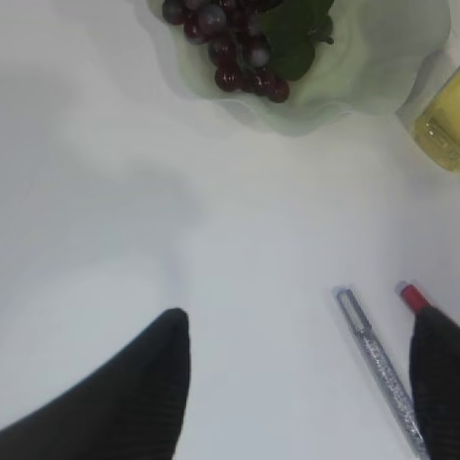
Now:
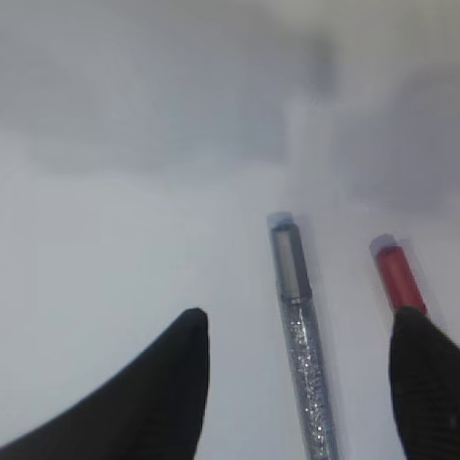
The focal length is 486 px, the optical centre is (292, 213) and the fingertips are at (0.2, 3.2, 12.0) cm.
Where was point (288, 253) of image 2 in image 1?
[349, 305]
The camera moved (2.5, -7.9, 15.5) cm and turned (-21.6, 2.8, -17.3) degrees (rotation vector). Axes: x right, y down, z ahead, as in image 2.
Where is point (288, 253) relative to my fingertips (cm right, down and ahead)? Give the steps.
In image 1: (349, 305)
Lens distortion: small
Corrected for the turn = (349, 305) rotated by (21.6, -2.8, 17.3) degrees = (323, 132)
Shift in y = 132 - 253 = -121 px
Pixels from centre = 132 - 213 = -81 px
Depth = (focal length × move down - pixels from centre × move ahead) / shift = (486 × (-7.9) - (-81) × 15.5) / (-121) = (-3839.4 - (-1255.5)) / (-121) = -2583.9 / (-121) = 21.4 cm
Right of the camera = (x - centre x) × depth / focal length = (288 - 292) × 21.4 / 486 = -0.2 cm
Down from the camera = (y - centre y) × depth / focal length = (253 - 213) × 21.4 / 486 = 1.8 cm
From the fingertips = (right, down, depth) - fingertips = (-0.2, 1.8, 21.4) - (0.2, 3.2, 12.0) = (-0.4, -1.4, 9.4) cm
Is that point where the fingertips would close? no
